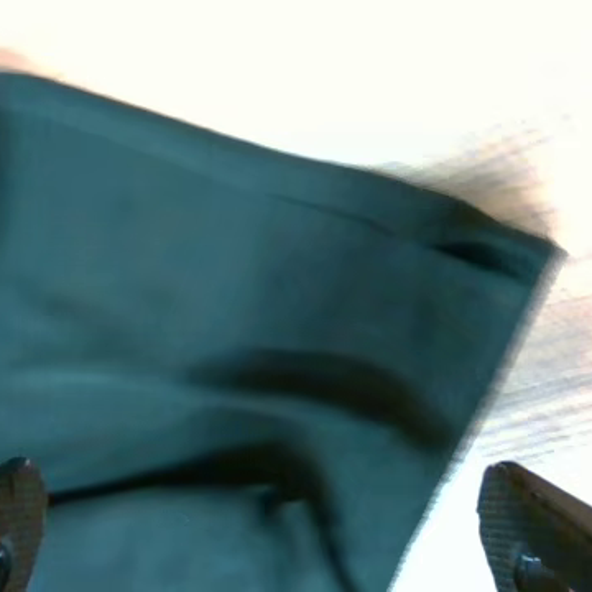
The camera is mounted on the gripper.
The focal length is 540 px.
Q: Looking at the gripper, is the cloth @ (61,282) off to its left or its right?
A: Left
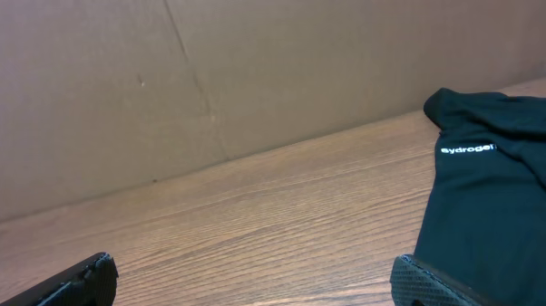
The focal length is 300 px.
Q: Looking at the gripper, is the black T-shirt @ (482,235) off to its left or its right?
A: Right
